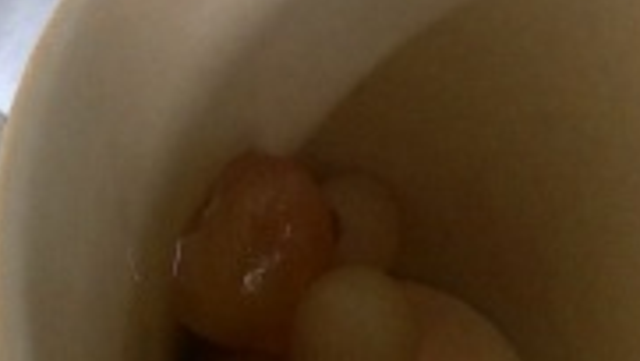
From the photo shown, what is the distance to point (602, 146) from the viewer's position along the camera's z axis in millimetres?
97

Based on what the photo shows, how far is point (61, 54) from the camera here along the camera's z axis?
74 mm

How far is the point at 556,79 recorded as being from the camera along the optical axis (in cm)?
9.9

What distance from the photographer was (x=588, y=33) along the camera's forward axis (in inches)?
3.62

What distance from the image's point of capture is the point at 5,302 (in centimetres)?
6.6

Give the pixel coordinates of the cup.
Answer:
(546, 65)
